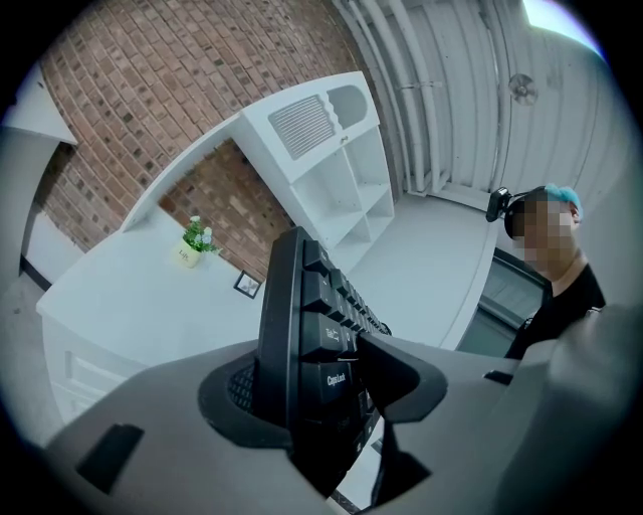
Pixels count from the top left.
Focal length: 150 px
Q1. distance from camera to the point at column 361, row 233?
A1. 109.5 centimeters

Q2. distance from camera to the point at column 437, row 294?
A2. 97.0 centimeters

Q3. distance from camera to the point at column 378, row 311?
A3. 109.4 centimeters

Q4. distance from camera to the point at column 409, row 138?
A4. 110.6 centimeters

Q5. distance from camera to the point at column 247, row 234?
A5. 81.3 centimeters

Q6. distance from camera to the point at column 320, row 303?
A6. 8.2 centimeters

